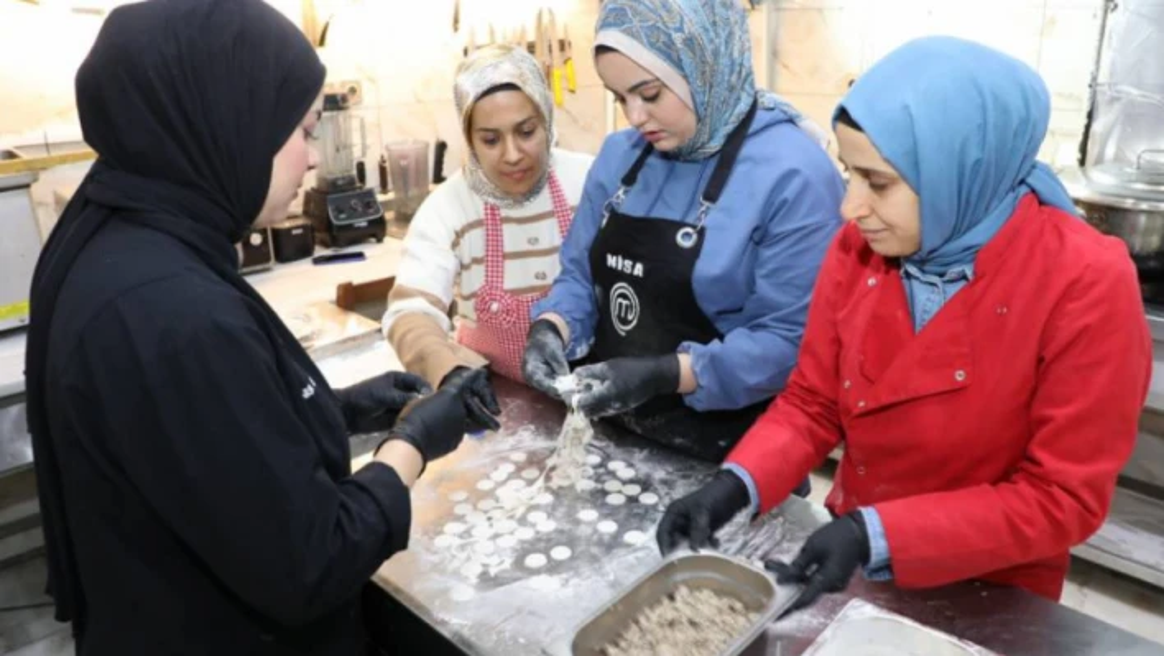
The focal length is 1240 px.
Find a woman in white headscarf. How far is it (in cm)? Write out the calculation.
Position in the image: (485, 230)
Opposite edges: (439, 385), (528, 56)
Apparent size = √((528 - 439)² + (385 - 56)²) = 341 px
True size ≈ 59.8 cm
Depth = focal length · true size / apparent size = 1240 · 59.8 / 341 = 217.5 cm
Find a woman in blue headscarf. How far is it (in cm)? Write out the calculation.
Position in the image: (951, 344)
Opposite edges: (911, 586), (995, 53)
Apparent size = √((995 - 911)² + (586 - 53)²) = 540 px
True size ≈ 64.1 cm
Depth = focal length · true size / apparent size = 1240 · 64.1 / 540 = 147.2 cm
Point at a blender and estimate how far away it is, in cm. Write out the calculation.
Position in the image: (341, 181)
Opposite edges: (334, 94), (347, 245)
Apparent size = √((347 - 334)² + (245 - 94)²) = 152 px
True size ≈ 38.1 cm
Depth = focal length · true size / apparent size = 1240 · 38.1 / 152 = 310.8 cm
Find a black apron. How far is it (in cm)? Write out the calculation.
Position in the image: (663, 308)
Opposite edges: (646, 147), (679, 449)
Apparent size = √((679 - 646)² + (449 - 147)²) = 304 px
True size ≈ 46.5 cm
Depth = focal length · true size / apparent size = 1240 · 46.5 / 304 = 189.7 cm
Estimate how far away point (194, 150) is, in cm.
134.9
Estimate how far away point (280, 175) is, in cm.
142.1
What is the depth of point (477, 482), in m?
1.811
